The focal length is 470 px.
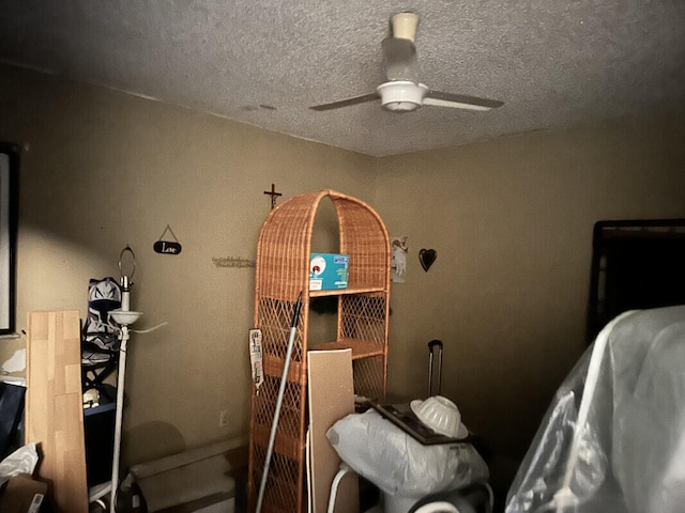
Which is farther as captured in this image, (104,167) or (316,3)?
(104,167)

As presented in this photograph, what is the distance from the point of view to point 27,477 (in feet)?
5.56

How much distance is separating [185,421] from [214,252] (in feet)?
2.98

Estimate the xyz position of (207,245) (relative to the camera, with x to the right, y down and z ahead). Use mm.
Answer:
(-727, -60, 2508)

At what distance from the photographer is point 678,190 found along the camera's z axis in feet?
7.07

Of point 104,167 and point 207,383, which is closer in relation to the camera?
point 104,167

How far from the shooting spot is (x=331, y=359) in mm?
2299

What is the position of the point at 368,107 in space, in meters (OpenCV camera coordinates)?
(0.13, -0.72, 2.26)

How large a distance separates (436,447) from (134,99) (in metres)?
2.03

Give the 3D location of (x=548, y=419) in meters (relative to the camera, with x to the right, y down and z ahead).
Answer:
(0.51, 0.41, 1.16)

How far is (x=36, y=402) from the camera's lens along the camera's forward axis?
1.80m

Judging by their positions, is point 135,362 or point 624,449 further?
point 135,362

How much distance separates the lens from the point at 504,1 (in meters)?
1.27

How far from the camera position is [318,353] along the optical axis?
2.25m

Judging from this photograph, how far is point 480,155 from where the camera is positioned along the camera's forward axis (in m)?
2.85

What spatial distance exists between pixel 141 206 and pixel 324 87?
1.05 metres

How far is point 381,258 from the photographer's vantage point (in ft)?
9.02

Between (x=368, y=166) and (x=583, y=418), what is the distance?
2577mm

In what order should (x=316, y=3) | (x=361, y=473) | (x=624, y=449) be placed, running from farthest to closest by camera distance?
(x=361, y=473), (x=316, y=3), (x=624, y=449)

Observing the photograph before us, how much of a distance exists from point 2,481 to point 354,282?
188 centimetres

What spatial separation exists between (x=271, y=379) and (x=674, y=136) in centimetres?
226

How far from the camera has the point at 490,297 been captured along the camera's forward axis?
2785mm

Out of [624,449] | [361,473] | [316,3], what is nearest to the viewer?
[624,449]
